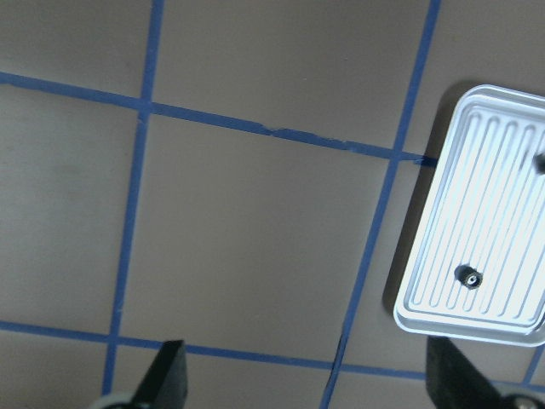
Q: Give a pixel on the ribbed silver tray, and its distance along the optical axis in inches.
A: (495, 205), 16.1 inches
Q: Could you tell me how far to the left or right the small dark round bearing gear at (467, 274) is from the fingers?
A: Right: 7.5 inches
